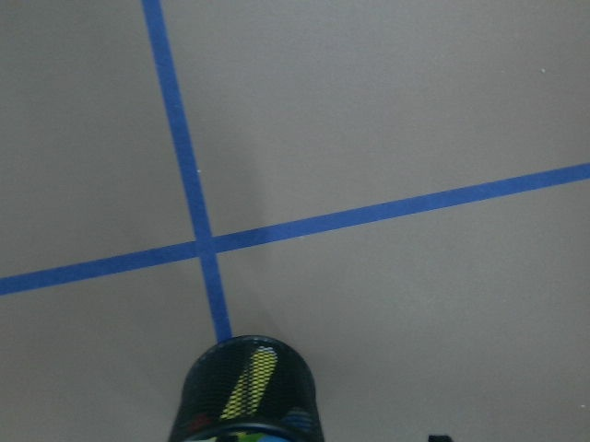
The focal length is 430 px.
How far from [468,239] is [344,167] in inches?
3.56

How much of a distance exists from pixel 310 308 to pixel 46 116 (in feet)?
0.608

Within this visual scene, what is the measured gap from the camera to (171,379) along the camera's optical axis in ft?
0.845

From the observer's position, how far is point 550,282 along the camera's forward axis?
0.271 m

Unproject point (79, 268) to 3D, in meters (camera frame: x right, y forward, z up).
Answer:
(-0.124, 0.245, -0.028)

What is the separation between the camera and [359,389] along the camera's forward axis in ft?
0.882

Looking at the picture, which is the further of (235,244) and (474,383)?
(474,383)

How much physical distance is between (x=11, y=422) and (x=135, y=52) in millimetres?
229

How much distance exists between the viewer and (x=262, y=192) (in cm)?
24.9

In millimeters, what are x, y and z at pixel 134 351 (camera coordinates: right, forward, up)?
(-96, 254, -79)

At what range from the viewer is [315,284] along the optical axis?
0.258m

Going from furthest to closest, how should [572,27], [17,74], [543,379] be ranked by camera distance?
[543,379] > [572,27] > [17,74]

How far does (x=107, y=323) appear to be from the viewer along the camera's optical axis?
0.250m

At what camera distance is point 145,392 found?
10.12 inches

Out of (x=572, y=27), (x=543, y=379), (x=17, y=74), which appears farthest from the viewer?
(x=543, y=379)

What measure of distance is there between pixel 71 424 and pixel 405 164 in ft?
0.836

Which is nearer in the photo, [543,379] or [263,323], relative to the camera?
[263,323]

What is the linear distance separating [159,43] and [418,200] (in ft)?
0.572

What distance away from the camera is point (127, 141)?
0.239m

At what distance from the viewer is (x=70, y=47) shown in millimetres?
231

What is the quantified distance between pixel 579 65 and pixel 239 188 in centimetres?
21.8

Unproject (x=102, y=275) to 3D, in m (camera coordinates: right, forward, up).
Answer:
(-0.112, 0.247, -0.033)

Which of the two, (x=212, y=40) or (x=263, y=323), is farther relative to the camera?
(x=263, y=323)
